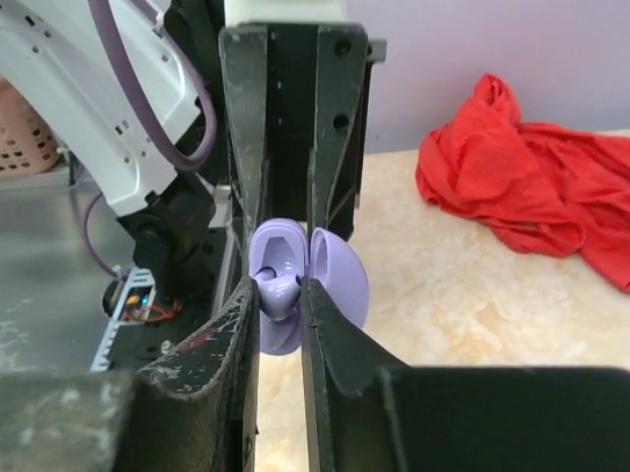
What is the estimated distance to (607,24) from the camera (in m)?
0.632

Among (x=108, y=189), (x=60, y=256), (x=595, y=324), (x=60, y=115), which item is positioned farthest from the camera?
(x=60, y=256)

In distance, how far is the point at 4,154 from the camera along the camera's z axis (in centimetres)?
73.4

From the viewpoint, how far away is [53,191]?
2.363 feet

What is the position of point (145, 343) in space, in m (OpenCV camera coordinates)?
(-0.178, 0.113, 0.472)

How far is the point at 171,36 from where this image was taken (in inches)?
11.68

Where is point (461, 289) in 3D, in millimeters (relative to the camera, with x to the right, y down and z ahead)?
(157, 57, 496)

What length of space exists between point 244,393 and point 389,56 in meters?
0.655

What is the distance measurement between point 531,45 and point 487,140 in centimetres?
19.7

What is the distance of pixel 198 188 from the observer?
1.499ft

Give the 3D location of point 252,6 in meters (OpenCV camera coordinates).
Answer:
(-0.029, -0.106, 0.205)

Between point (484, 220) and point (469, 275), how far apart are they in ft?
0.282

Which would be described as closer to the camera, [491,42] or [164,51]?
[164,51]

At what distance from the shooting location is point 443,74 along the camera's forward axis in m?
0.674

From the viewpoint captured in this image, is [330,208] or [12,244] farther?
[12,244]

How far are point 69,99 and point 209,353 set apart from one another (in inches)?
13.87

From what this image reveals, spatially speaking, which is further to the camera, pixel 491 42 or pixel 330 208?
pixel 491 42

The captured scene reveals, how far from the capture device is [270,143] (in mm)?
224

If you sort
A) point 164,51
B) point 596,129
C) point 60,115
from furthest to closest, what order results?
point 596,129
point 60,115
point 164,51

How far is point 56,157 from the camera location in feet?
2.562

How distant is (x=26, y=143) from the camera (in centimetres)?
73.0

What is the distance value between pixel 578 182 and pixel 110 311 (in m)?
0.573

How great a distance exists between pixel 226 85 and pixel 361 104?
60 millimetres
